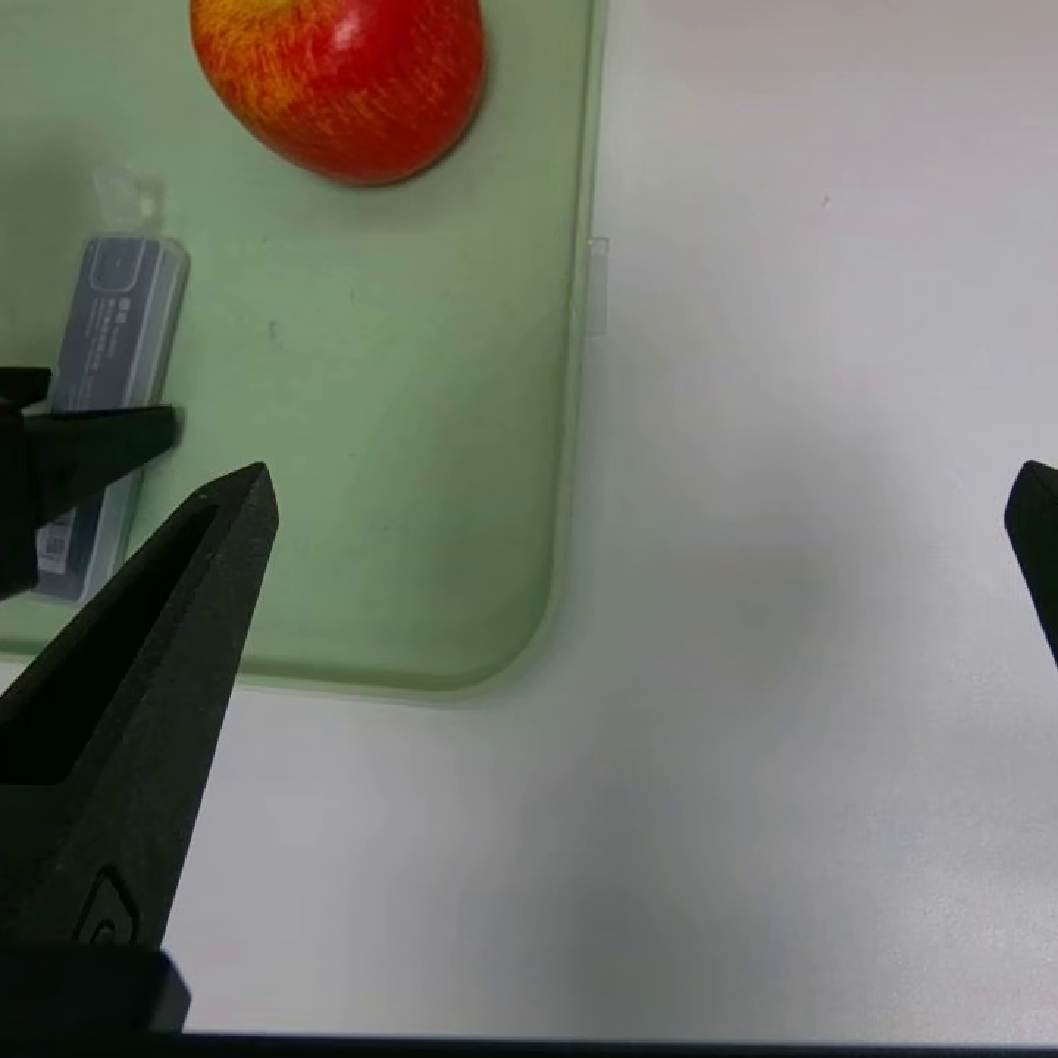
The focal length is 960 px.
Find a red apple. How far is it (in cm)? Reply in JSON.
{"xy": [344, 74], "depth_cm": 24.8}
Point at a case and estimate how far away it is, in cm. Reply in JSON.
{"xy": [115, 316], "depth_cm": 31.5}
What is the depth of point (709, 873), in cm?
24.8
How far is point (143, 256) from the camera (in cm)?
31.7
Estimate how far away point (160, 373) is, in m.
0.318
